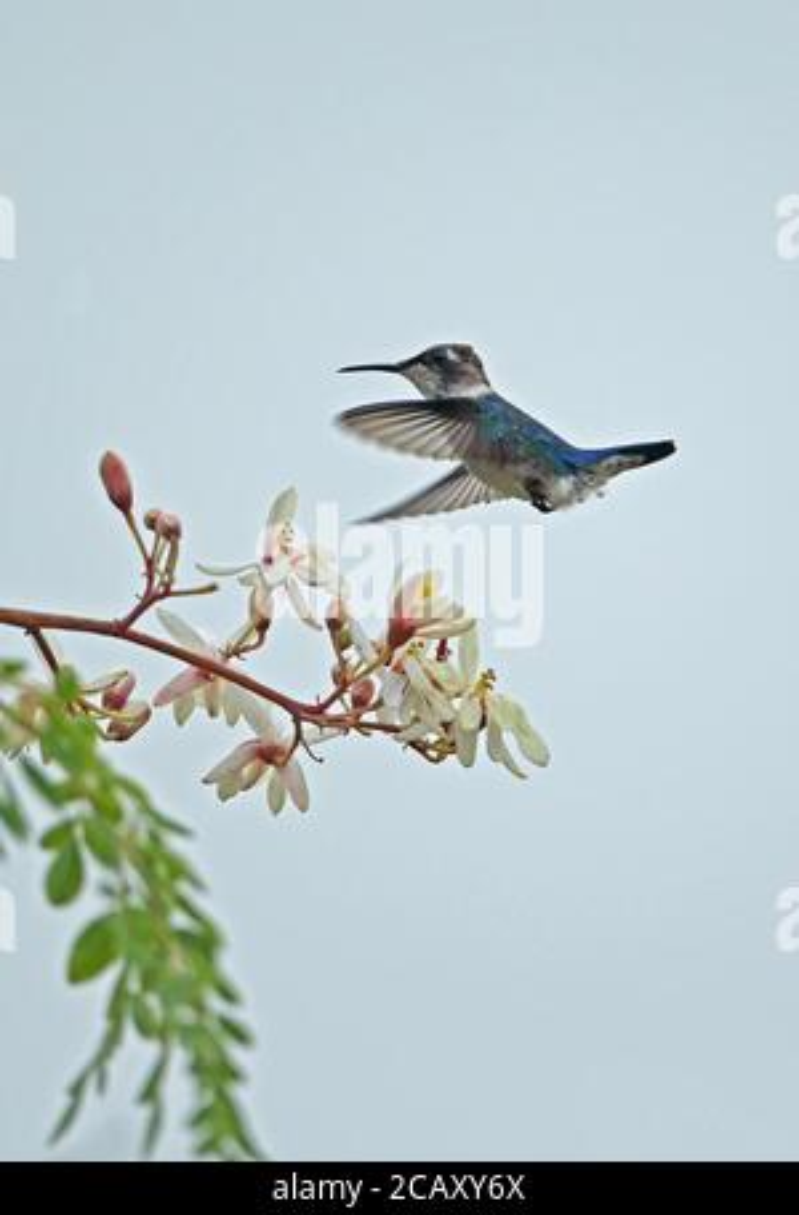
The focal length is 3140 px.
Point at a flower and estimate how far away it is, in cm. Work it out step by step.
Location: (283, 563)
Edges: (270, 507), (312, 627)
Size in the image = √((312 − 270)² + (627 − 507)²) = 127 px
Actual size ≈ 2.2 cm
Depth = focal length × actual size / size in the image = 3140 × 2.2 / 127 = 54.4 cm
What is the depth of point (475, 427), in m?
0.743
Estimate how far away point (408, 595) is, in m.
0.532
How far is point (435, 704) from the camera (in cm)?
52.5
